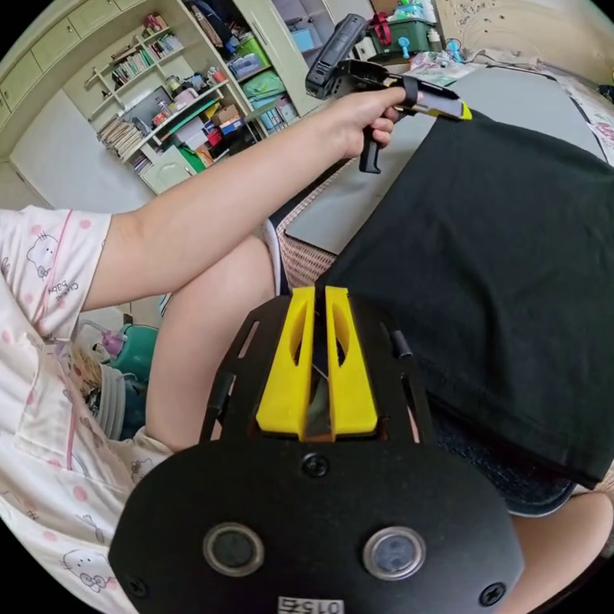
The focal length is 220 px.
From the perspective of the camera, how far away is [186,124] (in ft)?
6.970

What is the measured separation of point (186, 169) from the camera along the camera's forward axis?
7.348 feet

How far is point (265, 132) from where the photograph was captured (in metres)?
2.486

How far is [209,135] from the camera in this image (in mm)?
2388

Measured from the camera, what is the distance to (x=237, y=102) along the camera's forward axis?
2102 mm

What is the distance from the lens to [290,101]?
242.3 cm

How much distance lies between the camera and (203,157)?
98.30 inches
